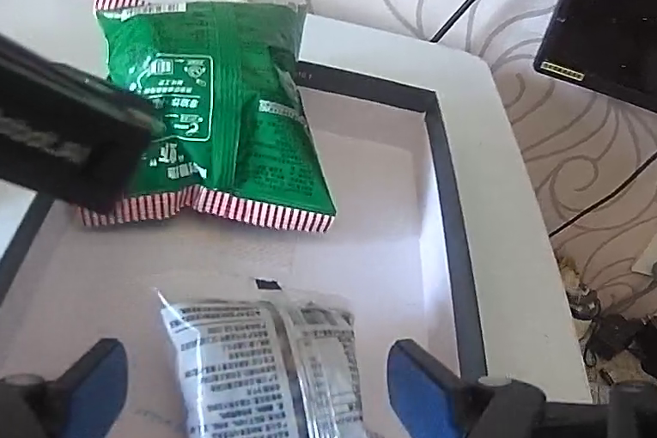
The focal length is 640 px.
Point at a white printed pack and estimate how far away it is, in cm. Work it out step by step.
Position in the image: (269, 380)
Edge pixels: (185, 404), (358, 371)
Span in the image = sqrt((358 - 185)**2 + (404 - 371)**2) = 176 px
True span ~ 5.7 cm
Depth = focal length * true span / span in the image = 640 * 5.7 / 176 = 20.7 cm
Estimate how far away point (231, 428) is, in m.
0.190
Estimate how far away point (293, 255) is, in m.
0.287
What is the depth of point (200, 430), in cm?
19.0
